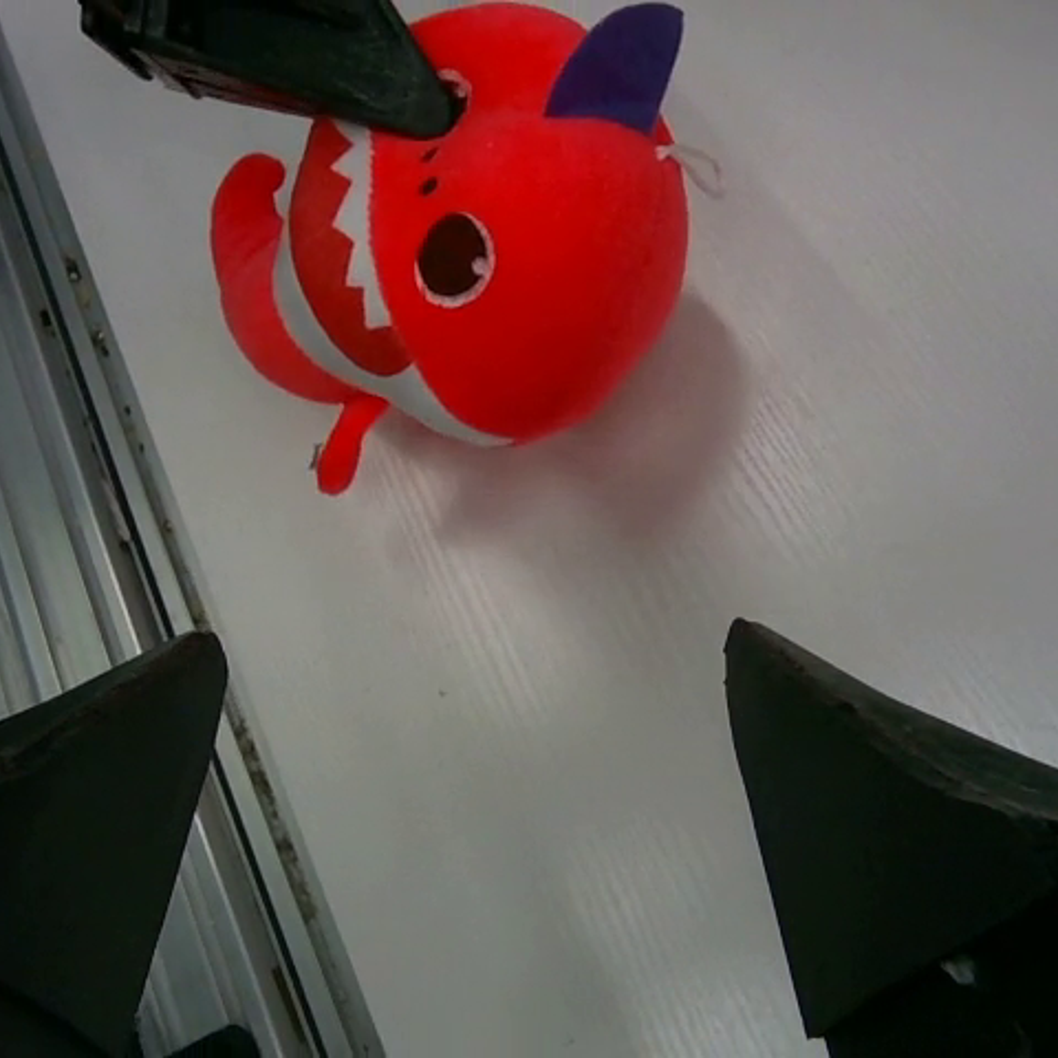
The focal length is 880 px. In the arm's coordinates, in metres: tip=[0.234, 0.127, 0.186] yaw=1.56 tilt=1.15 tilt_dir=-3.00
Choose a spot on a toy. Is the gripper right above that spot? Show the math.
Toy: pixel (470, 281)
Where the gripper would land: (650, 700)
Offset right in the picture ≈ -0.018 m
Offset up in the picture ≈ 0.099 m
Picture right, in the arm's axes = (cos(yaw), sin(yaw)) = (cos(1.56), sin(1.56)) = (0.011, 1.000)
Picture up, in the arm's axes = (-sin(yaw), cos(yaw)) = (-1.000, 0.011)
Move = offset right × picture right + offset up × picture up = -0.018 × (0.011, 1.000) + 0.099 × (-1.000, 0.011) = (-0.099, -0.017) m
Target = tip + move = (0.234, 0.127) + (-0.099, -0.017) = (0.135, 0.110) m
Distance to move = √((-0.099)² + (-0.017)²) = 0.100 m
Lined up (within 0.02 m)? 0.100 ≥ 0.02, so no
